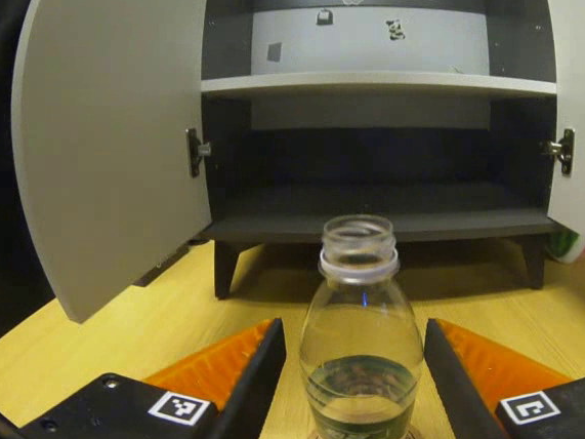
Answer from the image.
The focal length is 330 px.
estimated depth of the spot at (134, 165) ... 26.4 cm
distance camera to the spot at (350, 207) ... 47.2 cm
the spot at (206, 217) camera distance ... 41.3 cm
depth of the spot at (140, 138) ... 26.9 cm
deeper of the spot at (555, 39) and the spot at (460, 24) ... the spot at (460, 24)
